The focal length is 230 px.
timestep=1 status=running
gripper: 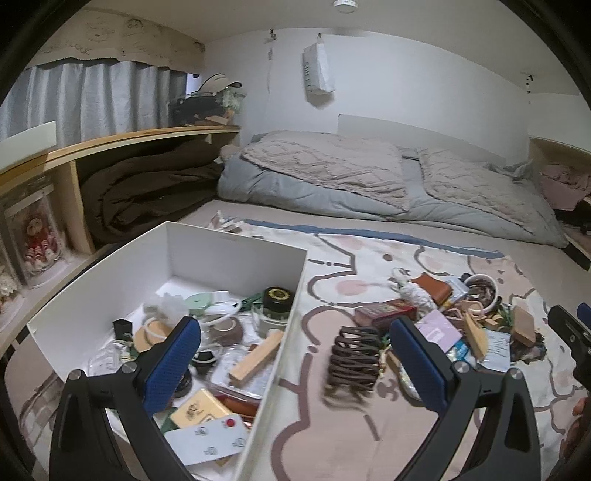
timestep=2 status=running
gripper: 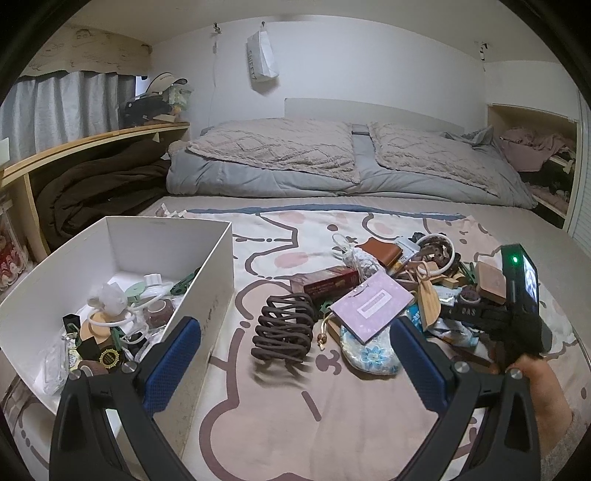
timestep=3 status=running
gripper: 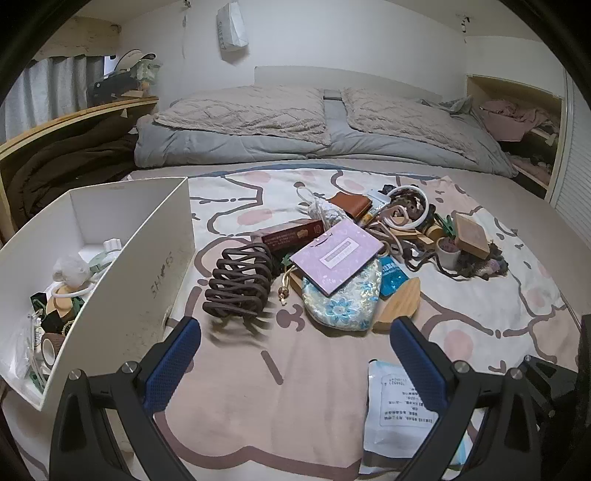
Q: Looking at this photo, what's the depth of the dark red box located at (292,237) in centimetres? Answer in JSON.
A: {"estimate_cm": 28.5}
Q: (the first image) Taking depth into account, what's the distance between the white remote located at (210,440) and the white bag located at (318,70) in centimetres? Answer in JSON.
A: {"estimate_cm": 129.8}
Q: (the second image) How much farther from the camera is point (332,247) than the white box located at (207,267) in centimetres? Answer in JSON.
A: {"estimate_cm": 23.5}
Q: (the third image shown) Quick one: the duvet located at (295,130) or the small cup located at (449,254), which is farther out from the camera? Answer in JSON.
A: {"estimate": "duvet"}
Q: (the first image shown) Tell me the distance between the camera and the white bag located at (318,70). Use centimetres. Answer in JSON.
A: {"estimate_cm": 84.7}
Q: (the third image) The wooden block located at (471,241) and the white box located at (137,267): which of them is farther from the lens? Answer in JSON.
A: {"estimate": "wooden block"}
